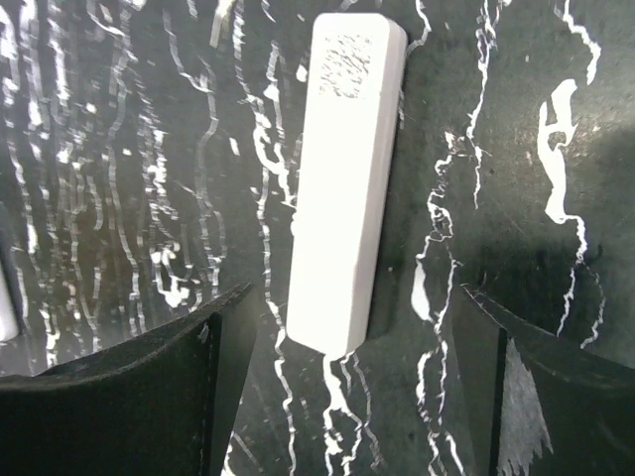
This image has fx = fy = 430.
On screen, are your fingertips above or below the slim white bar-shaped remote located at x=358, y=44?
Below
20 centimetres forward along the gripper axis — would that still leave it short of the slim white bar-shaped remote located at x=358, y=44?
No
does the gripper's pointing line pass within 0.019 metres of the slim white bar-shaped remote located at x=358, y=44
No
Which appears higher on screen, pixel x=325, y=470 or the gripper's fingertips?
The gripper's fingertips
